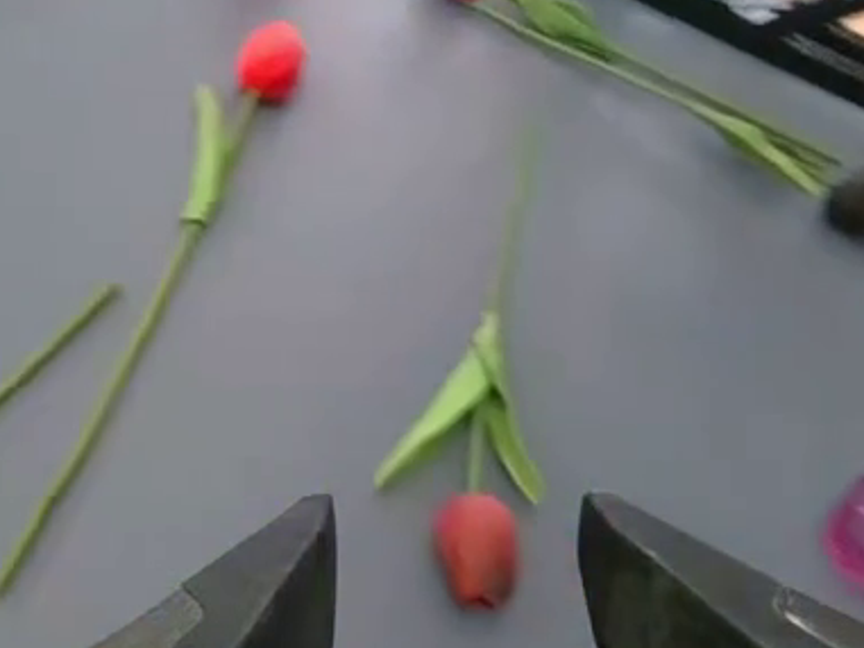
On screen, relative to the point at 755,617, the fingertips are higher.
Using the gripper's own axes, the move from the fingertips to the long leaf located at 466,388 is 0.024 m right, 0.055 m down and 0.228 m forward.
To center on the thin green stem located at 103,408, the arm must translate left.
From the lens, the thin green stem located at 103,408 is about 0.303 m away.
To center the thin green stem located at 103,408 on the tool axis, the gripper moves 0.130 m left and 0.050 m down.
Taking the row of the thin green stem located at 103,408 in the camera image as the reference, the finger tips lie below it.
